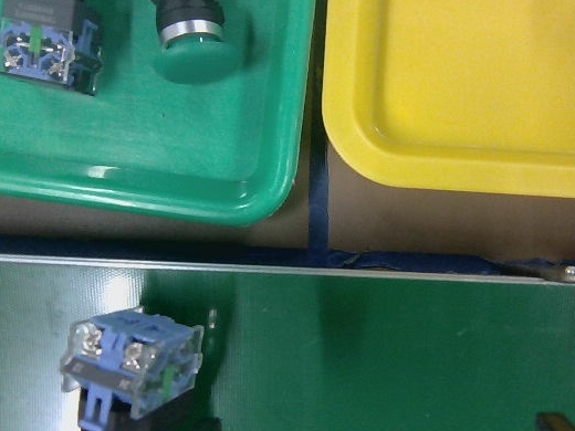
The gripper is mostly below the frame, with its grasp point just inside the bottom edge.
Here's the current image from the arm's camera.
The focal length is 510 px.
How far the fingers are from the yellow tray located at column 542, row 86, in meters? Use a full sentence.
=> The separation between the fingertips and the yellow tray measures 0.186 metres.
